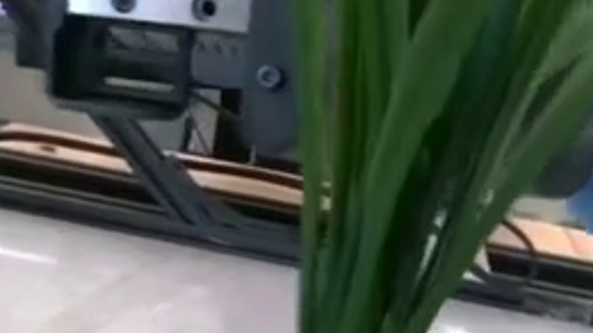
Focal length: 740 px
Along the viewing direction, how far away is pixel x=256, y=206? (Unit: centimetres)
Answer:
Roughly 59.5 centimetres
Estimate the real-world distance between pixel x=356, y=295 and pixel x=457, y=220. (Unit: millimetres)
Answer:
Roughly 15 millimetres
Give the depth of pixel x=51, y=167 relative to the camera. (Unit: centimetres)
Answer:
Roughly 60.8 centimetres
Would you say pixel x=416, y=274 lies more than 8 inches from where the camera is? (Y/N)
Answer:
N
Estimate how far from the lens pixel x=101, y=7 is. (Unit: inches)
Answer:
Roughly 6.8 inches
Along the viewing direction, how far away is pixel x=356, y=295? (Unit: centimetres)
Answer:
Roughly 9.1 centimetres
